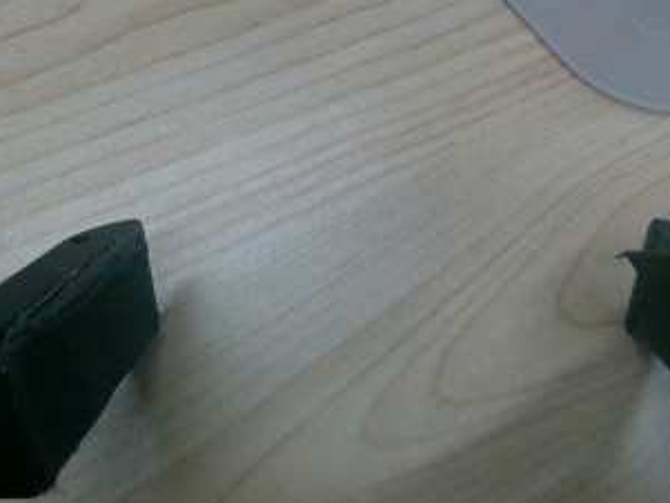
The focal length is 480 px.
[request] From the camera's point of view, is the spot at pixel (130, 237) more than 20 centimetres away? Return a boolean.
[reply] false
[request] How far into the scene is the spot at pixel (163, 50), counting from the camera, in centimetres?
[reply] 12.4
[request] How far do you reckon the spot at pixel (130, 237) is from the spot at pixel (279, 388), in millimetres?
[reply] 39
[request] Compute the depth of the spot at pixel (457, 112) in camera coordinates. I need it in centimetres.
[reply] 11.4
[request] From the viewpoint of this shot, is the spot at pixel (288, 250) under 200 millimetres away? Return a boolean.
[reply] true
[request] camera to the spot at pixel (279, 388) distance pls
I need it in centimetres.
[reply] 9.3
